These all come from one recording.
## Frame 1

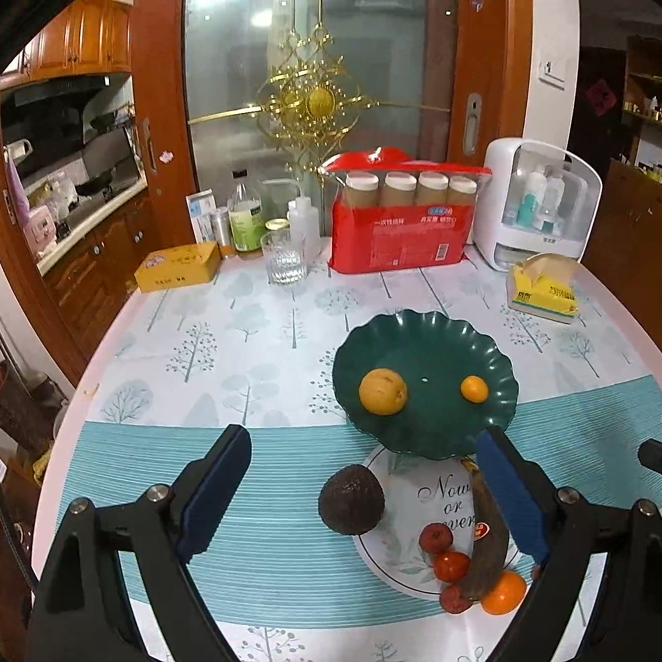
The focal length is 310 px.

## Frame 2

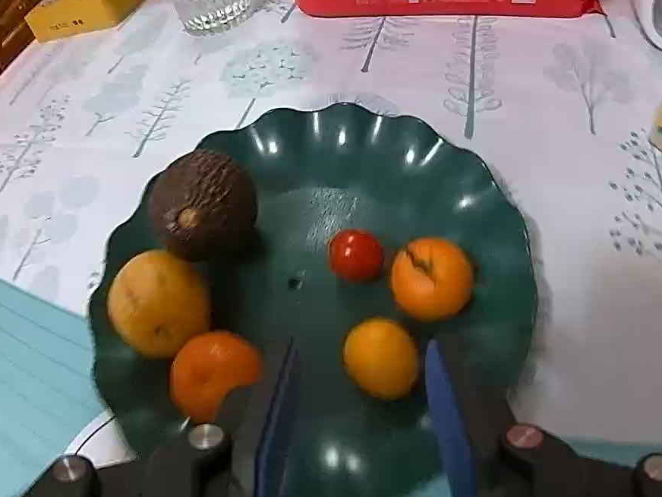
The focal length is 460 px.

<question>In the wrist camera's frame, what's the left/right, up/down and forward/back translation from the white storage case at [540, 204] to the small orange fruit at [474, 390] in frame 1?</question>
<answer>left by 26.1 cm / down by 36.7 cm / back by 19.6 cm</answer>
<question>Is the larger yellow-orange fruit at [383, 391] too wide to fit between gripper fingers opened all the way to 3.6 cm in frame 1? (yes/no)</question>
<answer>yes</answer>
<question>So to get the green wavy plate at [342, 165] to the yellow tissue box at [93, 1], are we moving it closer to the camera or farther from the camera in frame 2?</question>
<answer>farther</answer>
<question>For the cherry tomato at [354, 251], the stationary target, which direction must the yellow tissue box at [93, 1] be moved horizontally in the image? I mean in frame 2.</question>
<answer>right</answer>
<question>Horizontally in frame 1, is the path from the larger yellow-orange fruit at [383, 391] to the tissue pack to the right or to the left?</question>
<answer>right</answer>
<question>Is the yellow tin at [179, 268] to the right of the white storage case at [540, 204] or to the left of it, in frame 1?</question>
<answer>left</answer>
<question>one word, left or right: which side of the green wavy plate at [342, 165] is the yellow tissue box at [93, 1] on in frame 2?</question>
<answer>left</answer>
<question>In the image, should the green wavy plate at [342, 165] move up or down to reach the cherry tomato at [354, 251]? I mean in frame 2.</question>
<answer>down</answer>
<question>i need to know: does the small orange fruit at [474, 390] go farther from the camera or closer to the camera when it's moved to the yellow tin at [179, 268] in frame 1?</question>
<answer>farther</answer>
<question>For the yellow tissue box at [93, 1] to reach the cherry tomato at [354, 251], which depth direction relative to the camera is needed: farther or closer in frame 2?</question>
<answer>closer</answer>
